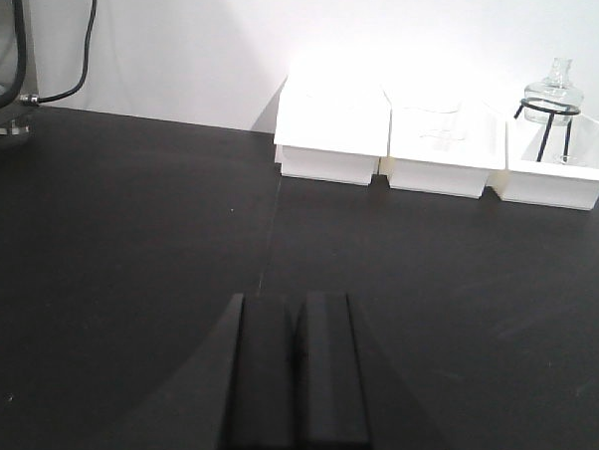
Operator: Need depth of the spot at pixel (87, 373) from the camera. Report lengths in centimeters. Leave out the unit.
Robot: 33.4
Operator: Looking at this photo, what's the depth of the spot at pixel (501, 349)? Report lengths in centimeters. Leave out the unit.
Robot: 40.7
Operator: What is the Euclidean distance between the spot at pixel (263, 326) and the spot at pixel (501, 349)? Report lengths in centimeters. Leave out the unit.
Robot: 35.8
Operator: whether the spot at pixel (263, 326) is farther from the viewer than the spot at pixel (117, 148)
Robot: no
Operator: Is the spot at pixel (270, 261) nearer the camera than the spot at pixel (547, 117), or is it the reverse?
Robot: spot at pixel (270, 261)
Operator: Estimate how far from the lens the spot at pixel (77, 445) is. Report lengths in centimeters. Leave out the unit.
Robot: 28.5
